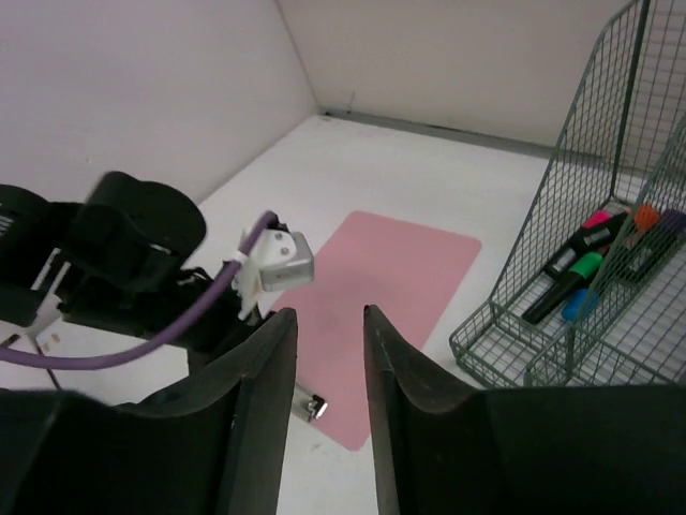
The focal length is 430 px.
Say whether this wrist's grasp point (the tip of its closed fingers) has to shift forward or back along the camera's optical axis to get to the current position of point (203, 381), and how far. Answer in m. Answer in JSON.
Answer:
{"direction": "back", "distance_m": 0.066}

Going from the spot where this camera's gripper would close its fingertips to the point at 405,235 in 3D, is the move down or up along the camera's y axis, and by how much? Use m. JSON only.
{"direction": "up", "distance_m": 0.055}

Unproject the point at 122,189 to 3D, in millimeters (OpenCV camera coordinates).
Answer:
(-136, -44, 258)

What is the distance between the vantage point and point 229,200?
82.5 centimetres

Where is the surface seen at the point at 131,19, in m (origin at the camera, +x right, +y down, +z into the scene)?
(-0.340, -0.382, 0.665)

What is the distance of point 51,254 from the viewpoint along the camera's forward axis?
0.884 feet

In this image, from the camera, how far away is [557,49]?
552 millimetres

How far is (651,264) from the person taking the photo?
1.444 ft

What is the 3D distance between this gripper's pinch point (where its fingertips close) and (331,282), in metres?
0.442

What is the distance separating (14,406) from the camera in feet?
0.110

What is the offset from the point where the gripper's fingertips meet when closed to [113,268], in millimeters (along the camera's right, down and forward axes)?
(-141, -14, 115)

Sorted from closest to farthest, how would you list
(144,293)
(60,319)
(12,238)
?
(12,238) < (144,293) < (60,319)

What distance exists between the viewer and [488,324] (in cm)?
46.7

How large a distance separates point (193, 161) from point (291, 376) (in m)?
0.771

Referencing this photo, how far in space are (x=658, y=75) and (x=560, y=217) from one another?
0.640ft

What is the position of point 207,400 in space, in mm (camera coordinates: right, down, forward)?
(-23, 23, 71)

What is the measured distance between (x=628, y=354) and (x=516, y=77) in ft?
1.379

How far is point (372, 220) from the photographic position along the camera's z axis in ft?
2.141

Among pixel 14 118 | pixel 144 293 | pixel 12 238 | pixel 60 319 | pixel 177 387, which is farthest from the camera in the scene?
pixel 60 319

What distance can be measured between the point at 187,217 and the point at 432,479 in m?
0.257

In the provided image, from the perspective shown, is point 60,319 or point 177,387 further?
point 60,319

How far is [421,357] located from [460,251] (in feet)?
1.572

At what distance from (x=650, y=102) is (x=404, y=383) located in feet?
2.024

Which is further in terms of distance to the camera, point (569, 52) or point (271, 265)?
point (569, 52)

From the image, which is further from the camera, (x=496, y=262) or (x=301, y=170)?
(x=301, y=170)

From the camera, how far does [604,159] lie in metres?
0.588

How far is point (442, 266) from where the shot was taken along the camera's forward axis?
54.9 centimetres
